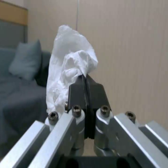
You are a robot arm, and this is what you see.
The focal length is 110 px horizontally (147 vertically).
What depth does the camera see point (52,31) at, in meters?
1.451 meters
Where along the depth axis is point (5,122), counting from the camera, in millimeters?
643 millimeters
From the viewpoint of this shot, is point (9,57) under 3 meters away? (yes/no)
yes
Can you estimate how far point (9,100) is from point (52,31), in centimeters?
95.0 centimeters
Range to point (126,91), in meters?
0.880 meters
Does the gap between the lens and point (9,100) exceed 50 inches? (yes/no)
no
